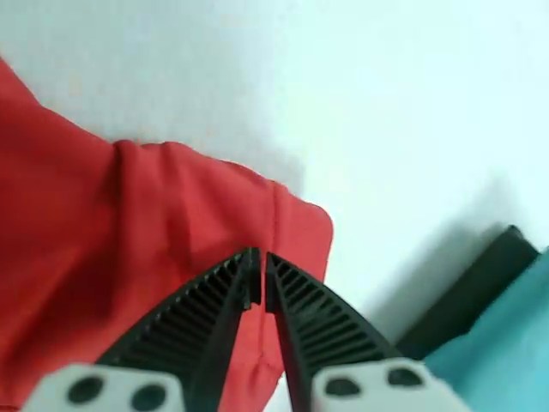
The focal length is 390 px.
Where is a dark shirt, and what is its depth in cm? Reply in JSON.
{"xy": [463, 300], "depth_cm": 17.4}
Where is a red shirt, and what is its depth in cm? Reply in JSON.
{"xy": [86, 223], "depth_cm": 13.4}
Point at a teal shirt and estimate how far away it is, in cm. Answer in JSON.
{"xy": [506, 343], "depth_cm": 14.5}
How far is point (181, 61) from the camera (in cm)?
14.9
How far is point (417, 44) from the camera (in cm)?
16.4
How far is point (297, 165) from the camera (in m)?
0.16
